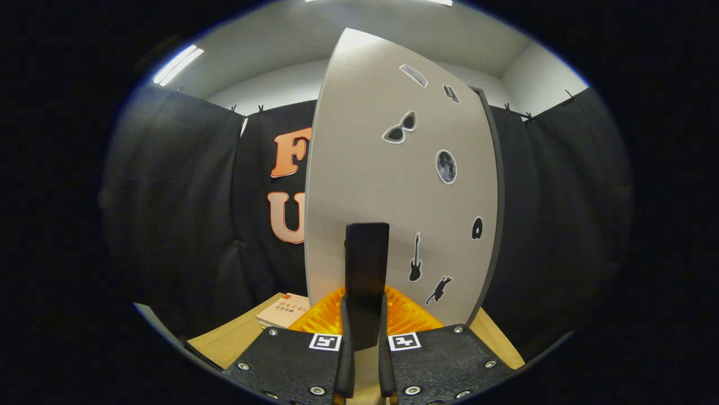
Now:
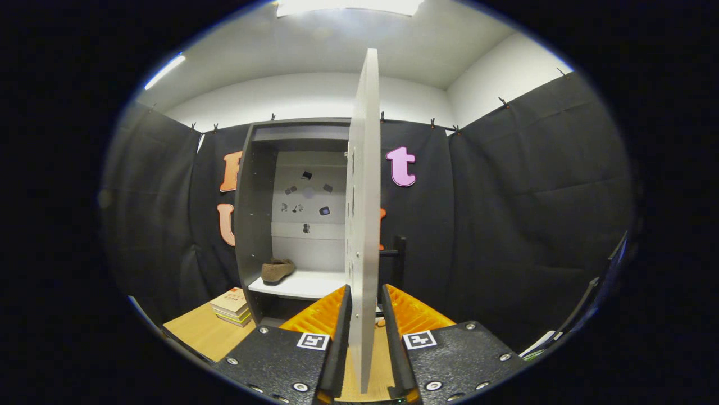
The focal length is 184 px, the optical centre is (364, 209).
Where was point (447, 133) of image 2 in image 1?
[522, 119]
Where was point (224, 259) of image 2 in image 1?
[273, 257]
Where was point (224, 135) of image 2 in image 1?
[271, 117]
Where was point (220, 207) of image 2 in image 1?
[271, 196]
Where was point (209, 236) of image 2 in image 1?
[257, 230]
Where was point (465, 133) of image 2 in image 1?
[540, 121]
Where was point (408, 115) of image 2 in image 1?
hidden
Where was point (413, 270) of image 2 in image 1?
[498, 270]
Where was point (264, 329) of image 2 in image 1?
on the gripper
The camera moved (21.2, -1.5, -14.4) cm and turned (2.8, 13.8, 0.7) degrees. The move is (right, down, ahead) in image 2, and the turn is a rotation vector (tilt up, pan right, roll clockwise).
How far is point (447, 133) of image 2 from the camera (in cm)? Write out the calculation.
In image 1: (522, 119)
Lens distortion: too large to triangulate
Estimated depth: about 102.7 cm
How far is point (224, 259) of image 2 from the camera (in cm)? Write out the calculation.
In image 1: (273, 257)
Lens distortion: too large to triangulate
Estimated depth: about 86.9 cm
